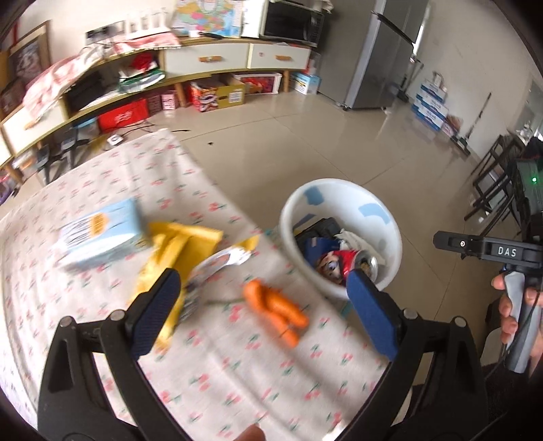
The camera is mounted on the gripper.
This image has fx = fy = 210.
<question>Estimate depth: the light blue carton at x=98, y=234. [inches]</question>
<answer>That's 6in.</answer>
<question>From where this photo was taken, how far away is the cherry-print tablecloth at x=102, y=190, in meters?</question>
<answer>About 0.23m from the camera.</answer>
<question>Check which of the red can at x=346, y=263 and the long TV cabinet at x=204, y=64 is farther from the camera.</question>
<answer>Looks like the long TV cabinet.</answer>
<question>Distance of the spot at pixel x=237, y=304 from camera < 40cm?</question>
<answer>yes</answer>
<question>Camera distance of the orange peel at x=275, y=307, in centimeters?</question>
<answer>The depth is 17cm.</answer>
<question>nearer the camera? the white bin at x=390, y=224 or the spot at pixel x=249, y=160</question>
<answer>The white bin at x=390, y=224 sits closer.</answer>
